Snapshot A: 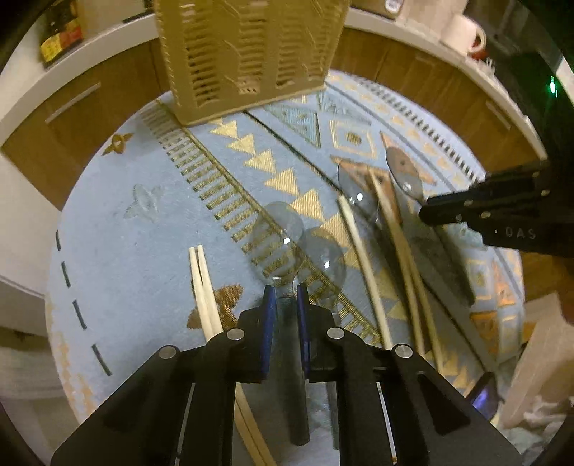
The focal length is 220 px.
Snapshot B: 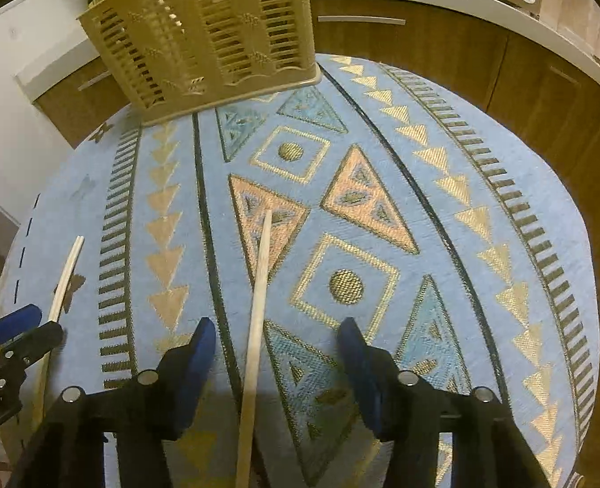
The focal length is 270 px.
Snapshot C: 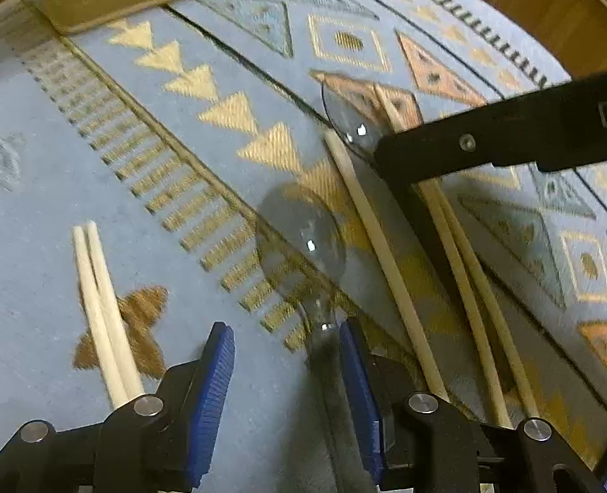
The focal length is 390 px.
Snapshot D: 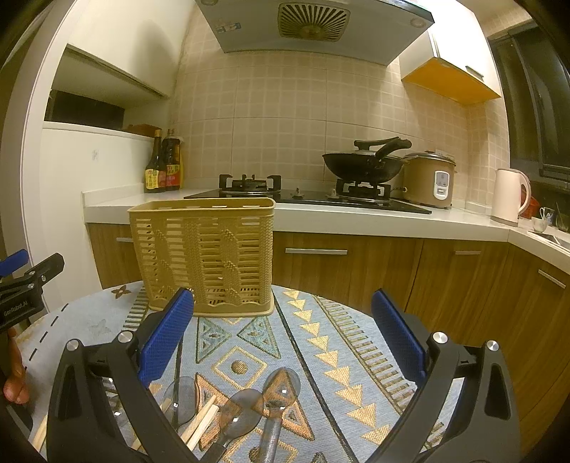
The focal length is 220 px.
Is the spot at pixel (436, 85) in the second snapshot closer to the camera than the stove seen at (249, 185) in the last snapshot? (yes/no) Yes
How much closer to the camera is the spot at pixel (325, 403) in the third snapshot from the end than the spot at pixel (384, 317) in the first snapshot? 27 millimetres
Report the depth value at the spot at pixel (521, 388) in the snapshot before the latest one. ~152 millimetres
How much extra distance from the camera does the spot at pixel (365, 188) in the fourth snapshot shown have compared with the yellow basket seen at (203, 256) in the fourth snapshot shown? ~507 millimetres
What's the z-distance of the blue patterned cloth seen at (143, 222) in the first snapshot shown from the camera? ~146 millimetres
